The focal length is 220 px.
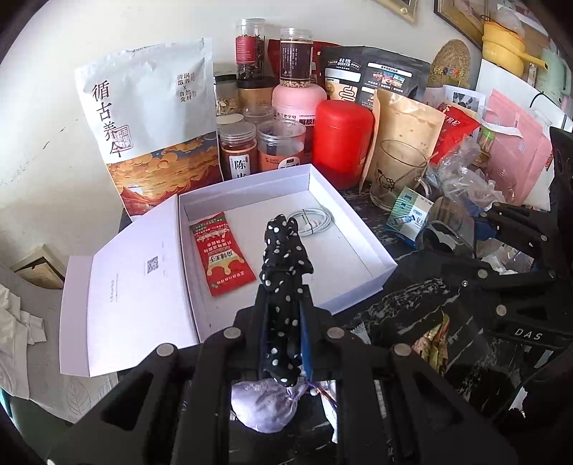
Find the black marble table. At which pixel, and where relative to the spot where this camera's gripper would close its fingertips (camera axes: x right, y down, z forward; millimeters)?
(404, 297), offset (168, 57, 131)

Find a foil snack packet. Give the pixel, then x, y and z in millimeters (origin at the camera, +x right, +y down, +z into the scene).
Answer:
(436, 342), at (149, 110, 155)

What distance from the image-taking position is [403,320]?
0.782 ft

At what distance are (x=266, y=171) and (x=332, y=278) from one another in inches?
8.35

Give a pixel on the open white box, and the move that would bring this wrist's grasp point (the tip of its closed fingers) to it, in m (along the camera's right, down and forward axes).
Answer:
(368, 238), offset (0.108, -0.025, 0.133)

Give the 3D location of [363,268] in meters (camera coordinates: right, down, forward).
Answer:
(0.110, 0.053, 0.287)

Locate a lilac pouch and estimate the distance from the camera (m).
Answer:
[266,403], 0.148 m

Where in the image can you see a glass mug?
(396, 175)

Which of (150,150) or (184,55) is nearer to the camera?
(184,55)

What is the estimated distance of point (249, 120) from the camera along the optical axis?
36.2cm

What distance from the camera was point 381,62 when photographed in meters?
0.287

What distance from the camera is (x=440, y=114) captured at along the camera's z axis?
0.264 meters

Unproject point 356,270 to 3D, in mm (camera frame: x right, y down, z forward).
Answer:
(100, 55, 286)

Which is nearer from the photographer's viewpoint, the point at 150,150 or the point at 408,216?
the point at 150,150

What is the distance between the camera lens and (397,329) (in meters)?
0.231

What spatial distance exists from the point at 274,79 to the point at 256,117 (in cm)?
11.6

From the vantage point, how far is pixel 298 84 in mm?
334

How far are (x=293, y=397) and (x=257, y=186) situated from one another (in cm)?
29.9

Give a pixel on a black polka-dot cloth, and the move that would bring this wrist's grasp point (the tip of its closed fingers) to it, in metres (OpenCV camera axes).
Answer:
[284, 264], offset (0.001, -0.017, -0.015)

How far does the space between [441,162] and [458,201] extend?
0.316ft

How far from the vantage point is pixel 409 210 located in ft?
0.950

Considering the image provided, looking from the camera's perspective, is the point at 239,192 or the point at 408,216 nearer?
the point at 408,216

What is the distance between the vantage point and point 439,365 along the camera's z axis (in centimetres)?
13.8
